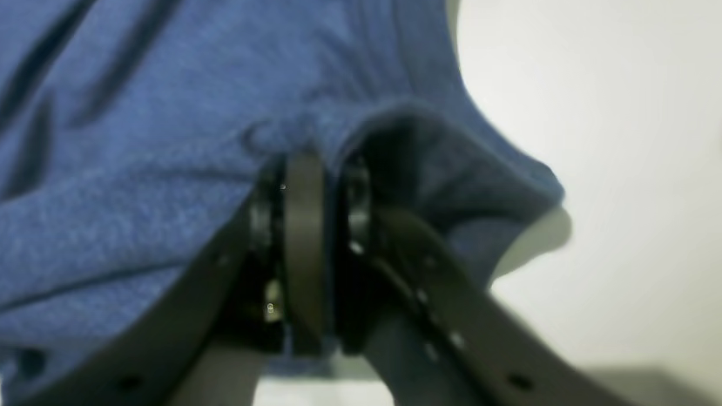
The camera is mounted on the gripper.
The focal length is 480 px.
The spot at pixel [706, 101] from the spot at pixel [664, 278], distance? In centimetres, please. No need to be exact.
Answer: About 7 centimetres.
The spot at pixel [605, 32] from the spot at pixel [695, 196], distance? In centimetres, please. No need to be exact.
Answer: About 7 centimetres.
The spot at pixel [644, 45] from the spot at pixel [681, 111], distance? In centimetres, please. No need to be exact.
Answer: About 3 centimetres.
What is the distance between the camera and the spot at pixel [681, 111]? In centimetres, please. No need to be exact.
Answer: Maybe 18 centimetres.
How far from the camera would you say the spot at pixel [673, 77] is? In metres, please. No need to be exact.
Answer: I'd say 0.18 metres.
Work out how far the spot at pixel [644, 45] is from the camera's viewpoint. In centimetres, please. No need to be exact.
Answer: Around 19 centimetres.
